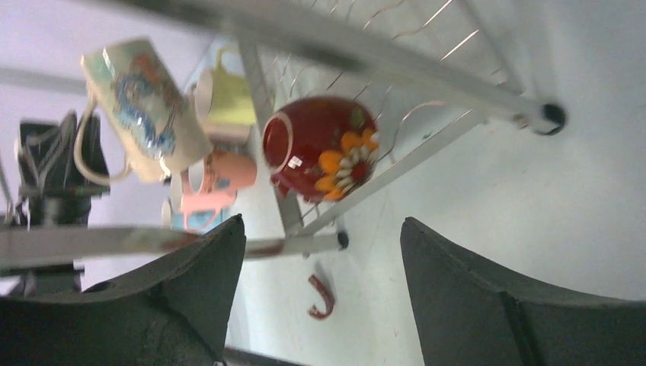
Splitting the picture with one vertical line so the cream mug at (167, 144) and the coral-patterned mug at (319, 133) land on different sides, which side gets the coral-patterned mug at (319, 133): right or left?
right
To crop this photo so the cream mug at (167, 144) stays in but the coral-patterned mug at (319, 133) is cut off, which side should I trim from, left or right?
right
